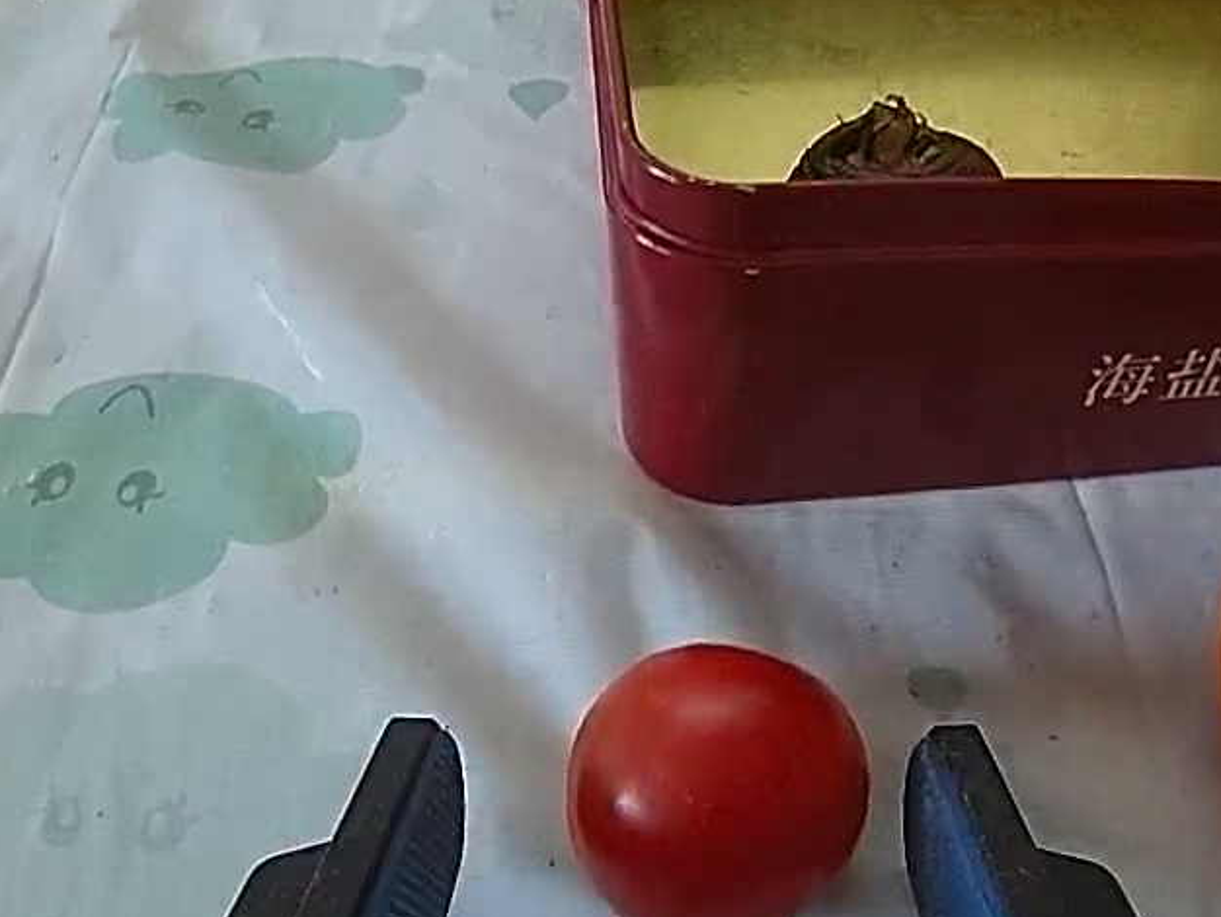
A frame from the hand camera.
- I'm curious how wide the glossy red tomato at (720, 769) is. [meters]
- 0.030 m
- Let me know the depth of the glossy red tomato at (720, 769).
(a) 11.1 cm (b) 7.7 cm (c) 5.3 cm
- (a) 11.1 cm
